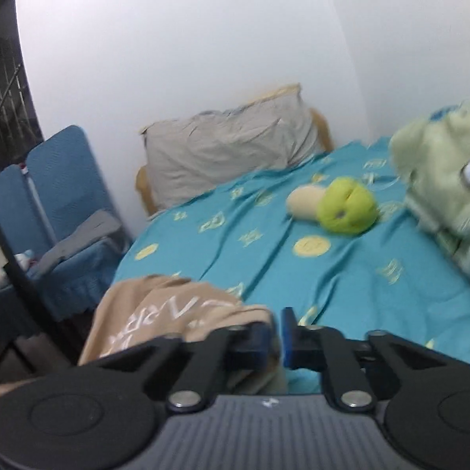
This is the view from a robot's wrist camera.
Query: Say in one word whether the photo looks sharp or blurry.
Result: Blurry
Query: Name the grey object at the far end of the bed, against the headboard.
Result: A pillow
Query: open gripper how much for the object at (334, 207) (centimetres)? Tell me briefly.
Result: 10.0 centimetres
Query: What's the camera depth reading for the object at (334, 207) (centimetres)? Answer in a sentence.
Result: The camera is 54.0 centimetres from the object at (334, 207).
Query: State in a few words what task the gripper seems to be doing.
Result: Handling a tan piece of clothing
